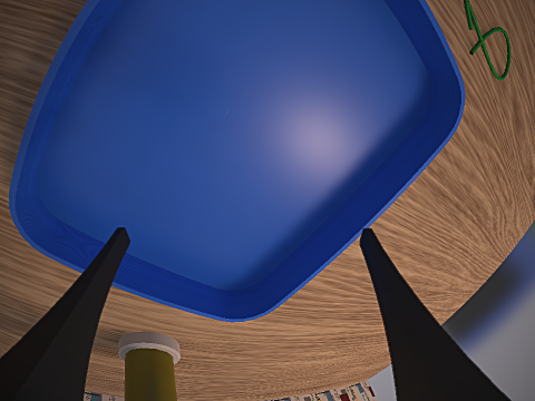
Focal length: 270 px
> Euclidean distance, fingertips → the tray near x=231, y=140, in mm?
About 100 mm from the tray near x=231, y=140.
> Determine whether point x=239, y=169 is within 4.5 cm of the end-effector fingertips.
no
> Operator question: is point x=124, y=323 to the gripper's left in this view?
yes
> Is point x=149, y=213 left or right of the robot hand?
left
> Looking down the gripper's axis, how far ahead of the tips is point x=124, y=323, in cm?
6.3 cm in the pointing direction.
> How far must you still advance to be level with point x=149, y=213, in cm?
Around 8.1 cm to go.
